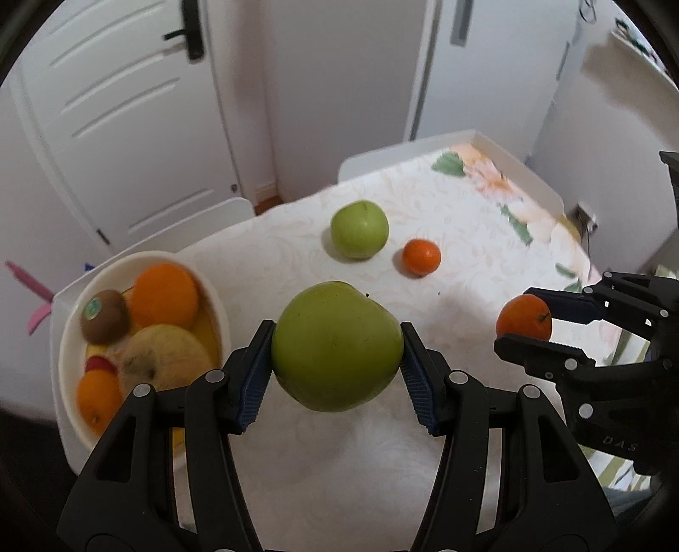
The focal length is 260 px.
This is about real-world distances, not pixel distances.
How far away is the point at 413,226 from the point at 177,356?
0.803 ft

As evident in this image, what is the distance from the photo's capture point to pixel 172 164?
881 millimetres

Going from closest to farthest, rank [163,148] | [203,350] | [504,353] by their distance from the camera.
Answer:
[504,353]
[203,350]
[163,148]

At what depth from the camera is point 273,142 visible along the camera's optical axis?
3.463ft

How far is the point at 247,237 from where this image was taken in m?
0.25

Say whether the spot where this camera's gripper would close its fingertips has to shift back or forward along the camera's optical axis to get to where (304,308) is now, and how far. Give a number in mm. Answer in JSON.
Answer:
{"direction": "back", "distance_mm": 36}

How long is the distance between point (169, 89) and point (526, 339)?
1103 mm

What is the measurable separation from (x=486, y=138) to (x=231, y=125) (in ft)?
3.14

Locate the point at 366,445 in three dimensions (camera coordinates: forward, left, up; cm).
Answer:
(15.0, -2.0, -13.2)

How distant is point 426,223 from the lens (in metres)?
0.27

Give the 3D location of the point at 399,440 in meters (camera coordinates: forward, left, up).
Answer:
(0.152, -0.045, -0.131)

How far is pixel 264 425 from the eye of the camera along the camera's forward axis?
6.14 inches

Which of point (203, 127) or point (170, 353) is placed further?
point (203, 127)

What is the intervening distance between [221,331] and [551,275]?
34.8 cm

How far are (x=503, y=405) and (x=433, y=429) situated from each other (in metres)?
0.02

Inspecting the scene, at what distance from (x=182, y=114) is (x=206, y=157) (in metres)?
0.24

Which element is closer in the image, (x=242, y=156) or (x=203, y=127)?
(x=203, y=127)

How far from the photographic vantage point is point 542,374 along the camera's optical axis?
0.09m

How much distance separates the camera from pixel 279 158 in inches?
42.64

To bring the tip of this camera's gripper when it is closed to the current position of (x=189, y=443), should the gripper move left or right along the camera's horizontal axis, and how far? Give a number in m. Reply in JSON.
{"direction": "left", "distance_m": 0.036}

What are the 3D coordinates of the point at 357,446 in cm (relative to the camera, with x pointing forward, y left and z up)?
(15.0, -1.4, -13.2)

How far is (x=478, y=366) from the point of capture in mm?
183

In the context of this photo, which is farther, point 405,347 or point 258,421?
point 258,421

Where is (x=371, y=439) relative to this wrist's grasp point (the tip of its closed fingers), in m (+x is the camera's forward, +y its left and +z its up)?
(0.023, -0.024, -0.093)

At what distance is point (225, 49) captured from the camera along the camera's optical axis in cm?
64.1

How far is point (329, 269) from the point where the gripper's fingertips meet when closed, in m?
0.11

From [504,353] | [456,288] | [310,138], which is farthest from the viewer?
[310,138]
